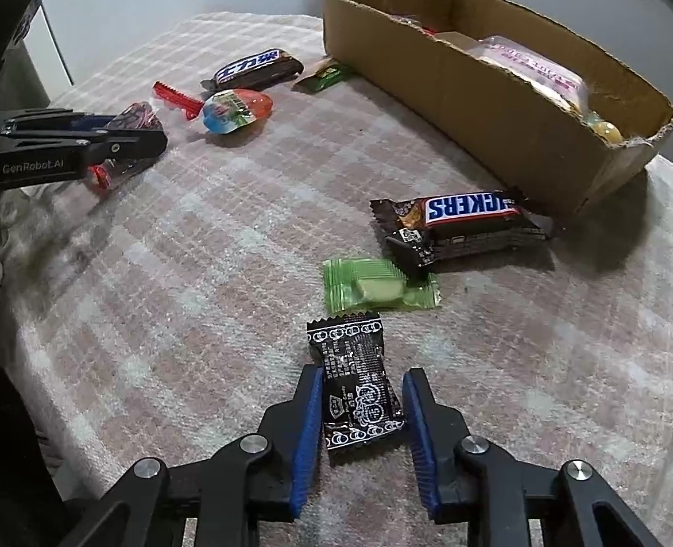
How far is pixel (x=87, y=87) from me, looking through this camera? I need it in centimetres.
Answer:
31 cm
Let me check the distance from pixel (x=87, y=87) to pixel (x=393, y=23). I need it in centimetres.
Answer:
37 cm
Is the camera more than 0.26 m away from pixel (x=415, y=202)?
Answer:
No
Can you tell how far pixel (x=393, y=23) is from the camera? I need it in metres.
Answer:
0.18 m
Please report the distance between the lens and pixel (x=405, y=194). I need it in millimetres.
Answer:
177 mm
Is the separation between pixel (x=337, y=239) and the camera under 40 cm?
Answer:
Yes
